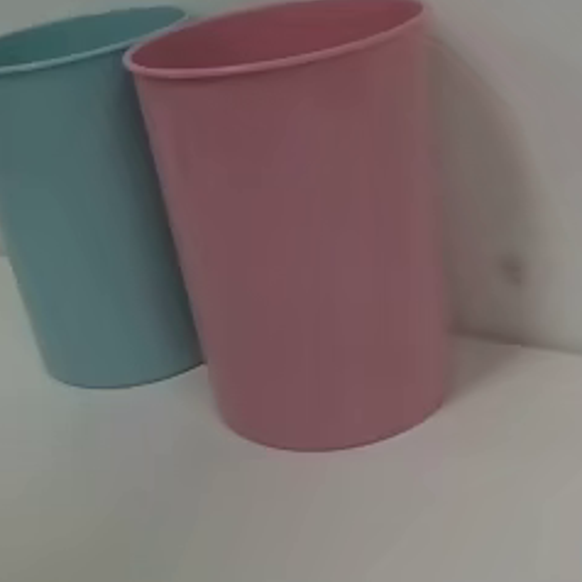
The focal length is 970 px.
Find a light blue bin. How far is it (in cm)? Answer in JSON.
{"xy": [84, 221], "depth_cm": 59.3}
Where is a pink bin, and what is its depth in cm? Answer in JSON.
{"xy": [306, 231], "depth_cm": 48.3}
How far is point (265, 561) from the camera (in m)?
0.469
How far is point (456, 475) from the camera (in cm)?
50.2
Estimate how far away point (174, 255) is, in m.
0.608
